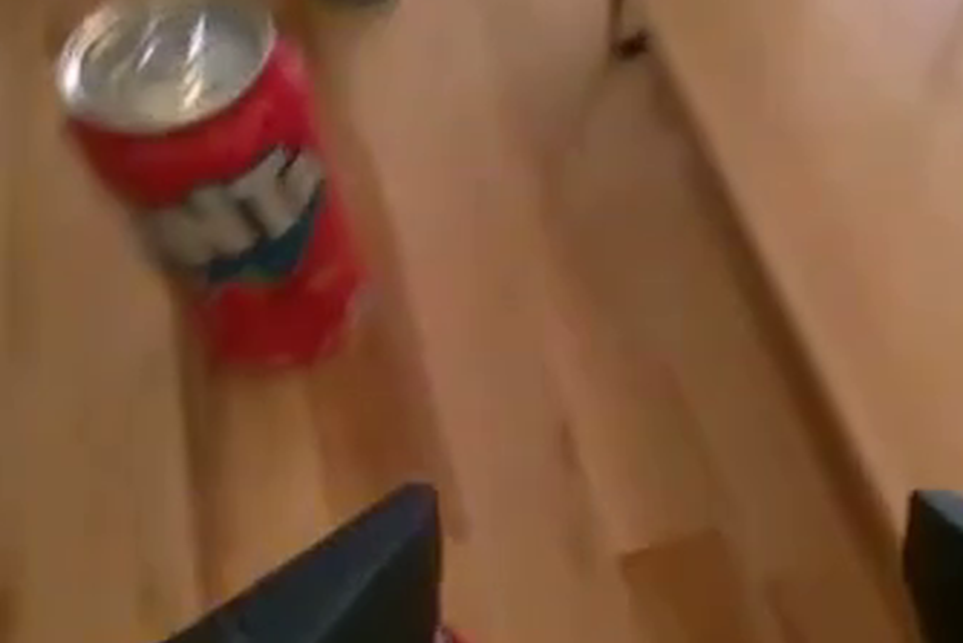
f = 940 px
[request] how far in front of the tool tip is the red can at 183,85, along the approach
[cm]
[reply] around 15.6 cm
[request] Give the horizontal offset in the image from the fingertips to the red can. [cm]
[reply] left: 12.1 cm
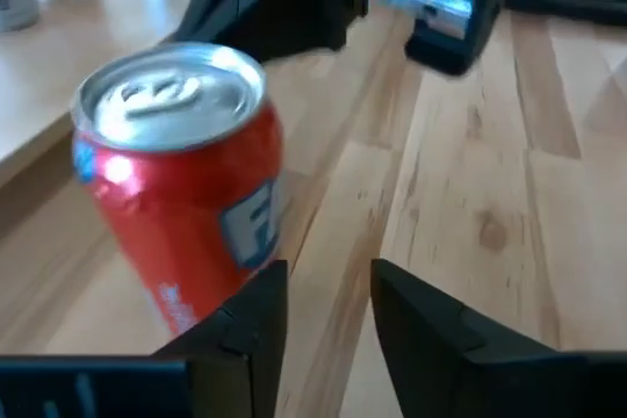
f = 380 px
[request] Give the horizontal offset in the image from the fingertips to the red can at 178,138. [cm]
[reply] left: 3.9 cm
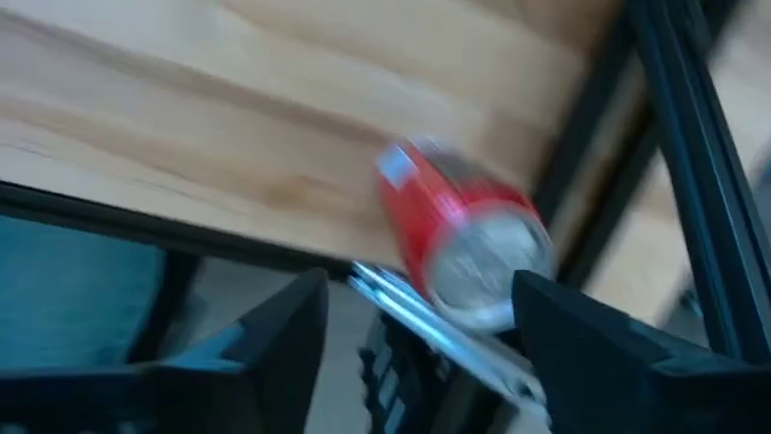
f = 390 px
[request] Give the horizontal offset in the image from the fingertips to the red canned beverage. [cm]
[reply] right: 2.1 cm
